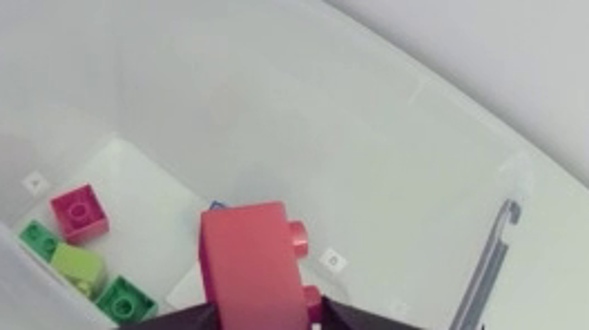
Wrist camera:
(1) How much further from the camera does point (x=54, y=212) appear to be than point (x=277, y=34)? (in cm) Just the number.
Solution: 5
(2) Does point (x=41, y=72) fall at a range of less than 60 cm from the camera?
Solution: Yes.
(3) quick q: point (x=369, y=130) under 20 cm from the cam?
Solution: No.
(4) Assess if point (x=380, y=166) is at a larger distance from the camera than point (x=32, y=206).
Solution: No.
